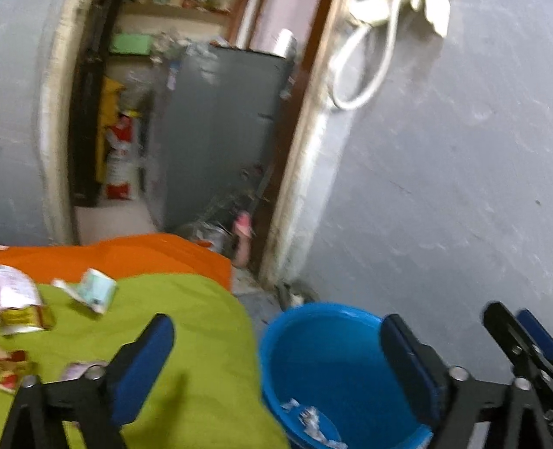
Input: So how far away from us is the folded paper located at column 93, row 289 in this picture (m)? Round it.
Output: 0.19 m, roughly.
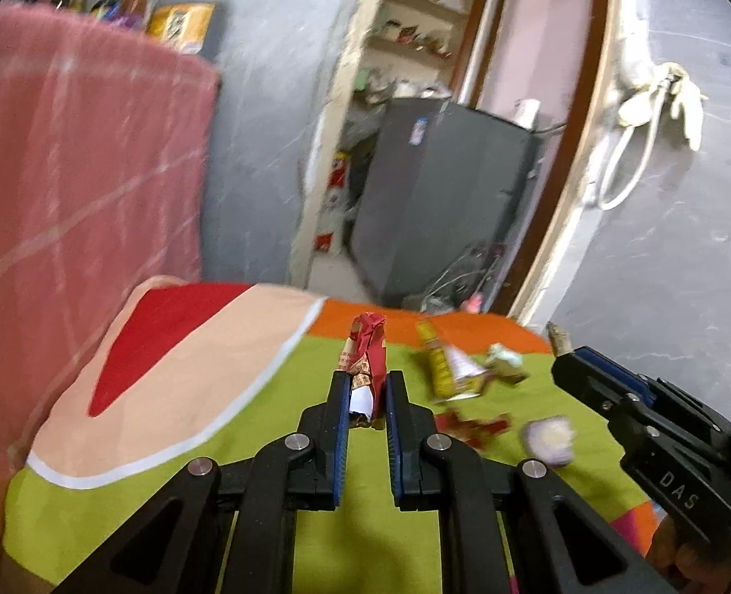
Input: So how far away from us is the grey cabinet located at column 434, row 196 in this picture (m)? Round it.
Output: 1.05 m, roughly.
